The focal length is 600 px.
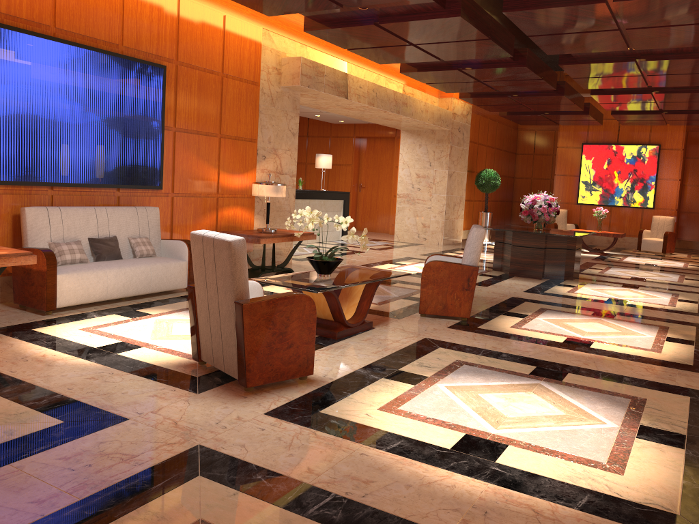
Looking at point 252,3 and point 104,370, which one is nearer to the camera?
point 104,370

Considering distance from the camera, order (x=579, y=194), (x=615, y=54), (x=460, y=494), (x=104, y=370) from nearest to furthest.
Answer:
(x=460, y=494)
(x=104, y=370)
(x=615, y=54)
(x=579, y=194)

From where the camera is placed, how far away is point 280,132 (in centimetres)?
926

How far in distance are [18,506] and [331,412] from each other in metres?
1.65

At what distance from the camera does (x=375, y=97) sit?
1099 centimetres

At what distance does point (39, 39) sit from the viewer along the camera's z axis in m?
5.77

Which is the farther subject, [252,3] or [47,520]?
[252,3]

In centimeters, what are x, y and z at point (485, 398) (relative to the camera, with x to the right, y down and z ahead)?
(87, 103, 388)

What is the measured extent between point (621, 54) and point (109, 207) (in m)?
7.12

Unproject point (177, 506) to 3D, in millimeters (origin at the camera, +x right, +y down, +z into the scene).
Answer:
(-685, 1073, 2414)

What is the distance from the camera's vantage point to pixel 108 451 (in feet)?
9.36

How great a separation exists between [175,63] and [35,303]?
11.1ft

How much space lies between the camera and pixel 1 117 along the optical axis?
5.53m

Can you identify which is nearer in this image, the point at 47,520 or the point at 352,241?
the point at 47,520

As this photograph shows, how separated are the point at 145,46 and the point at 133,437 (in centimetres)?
515

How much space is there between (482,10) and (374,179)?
993 cm

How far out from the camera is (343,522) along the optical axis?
2.37 m

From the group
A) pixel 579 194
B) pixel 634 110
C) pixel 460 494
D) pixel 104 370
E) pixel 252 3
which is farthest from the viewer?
pixel 579 194

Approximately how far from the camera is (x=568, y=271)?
968 cm

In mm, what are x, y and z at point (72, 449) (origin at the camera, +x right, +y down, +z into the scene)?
(-1306, 999, 2846)

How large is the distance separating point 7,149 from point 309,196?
24.7ft

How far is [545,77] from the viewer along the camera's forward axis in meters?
10.4

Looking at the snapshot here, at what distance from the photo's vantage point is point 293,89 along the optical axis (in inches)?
367
